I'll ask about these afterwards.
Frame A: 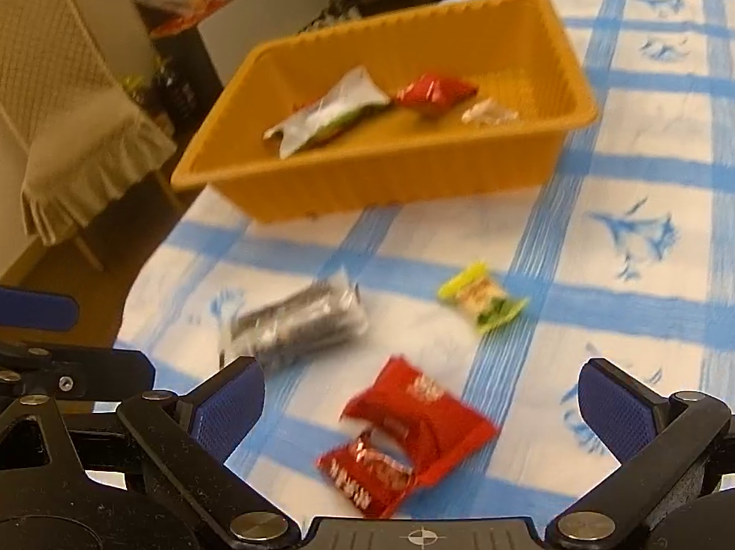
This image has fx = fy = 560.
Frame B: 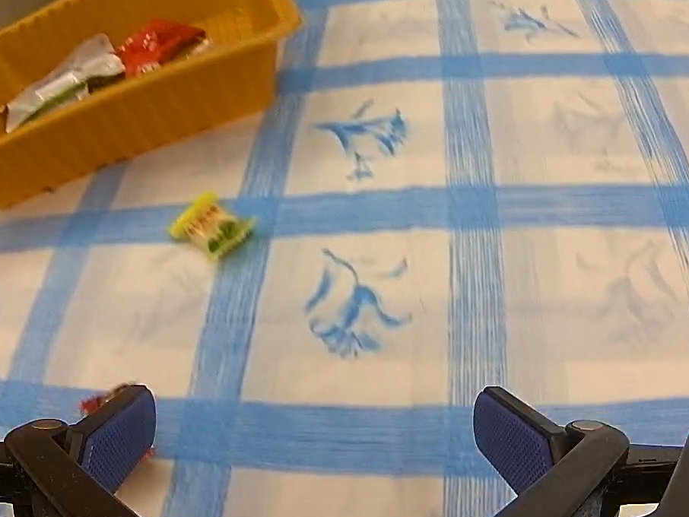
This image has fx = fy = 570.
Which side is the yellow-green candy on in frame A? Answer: Right
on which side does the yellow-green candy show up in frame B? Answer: Left
